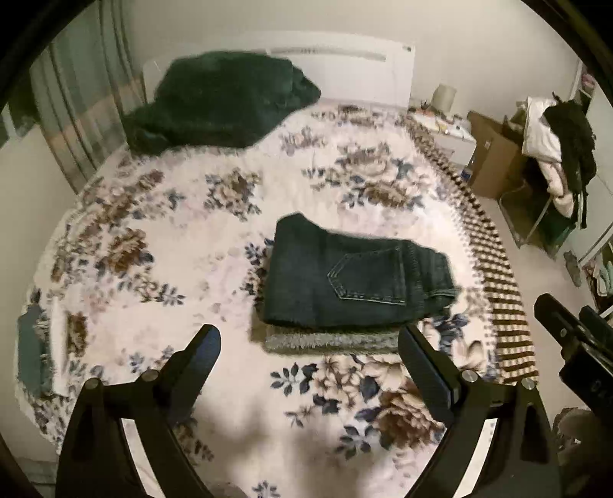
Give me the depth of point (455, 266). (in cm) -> 48.0 cm
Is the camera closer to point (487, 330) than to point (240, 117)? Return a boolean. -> True
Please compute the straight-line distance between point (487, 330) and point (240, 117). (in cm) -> 96.2 cm
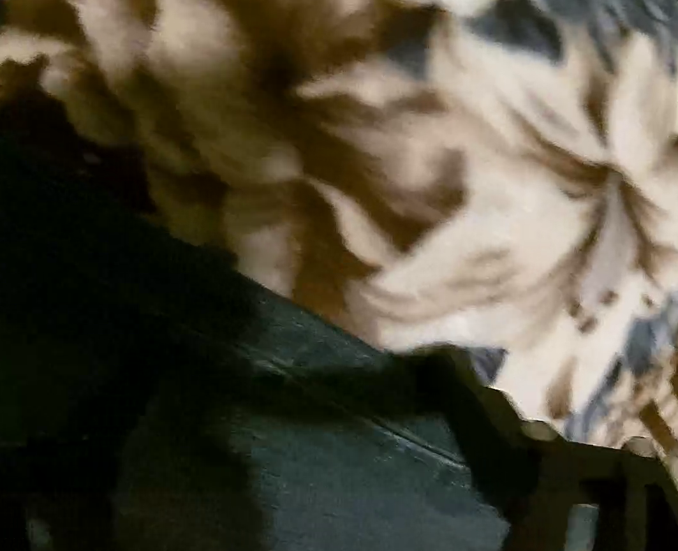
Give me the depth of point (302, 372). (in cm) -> 9.7 cm
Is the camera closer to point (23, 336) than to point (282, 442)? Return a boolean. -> True
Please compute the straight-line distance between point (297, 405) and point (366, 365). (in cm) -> 2.1 cm
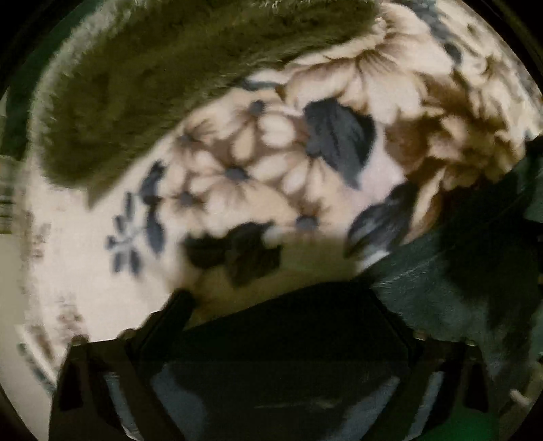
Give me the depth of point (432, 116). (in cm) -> 7.9 cm
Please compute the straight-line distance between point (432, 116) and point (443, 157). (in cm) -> 2.5 cm
